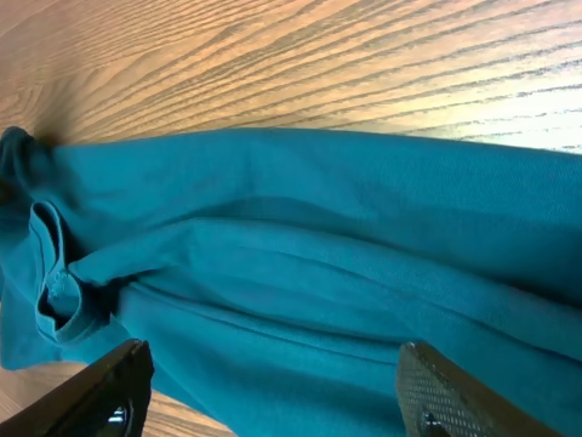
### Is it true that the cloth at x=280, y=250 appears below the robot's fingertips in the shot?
no

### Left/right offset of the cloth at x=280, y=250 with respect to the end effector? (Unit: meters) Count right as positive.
0.004

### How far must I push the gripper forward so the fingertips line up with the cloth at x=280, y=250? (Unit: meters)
0.139

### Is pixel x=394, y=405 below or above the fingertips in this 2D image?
below

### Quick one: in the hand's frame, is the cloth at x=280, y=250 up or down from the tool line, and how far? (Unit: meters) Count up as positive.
-0.047

